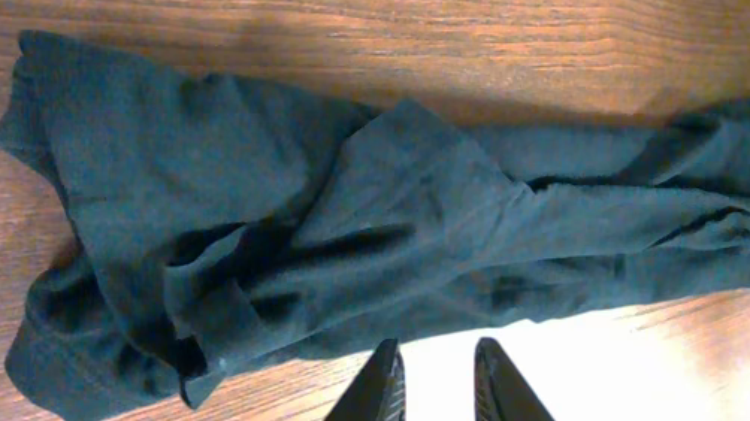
Q: How far from the tips of my gripper is the cloth near [304, 226]? Use metres.
A: 0.112 m, roughly.
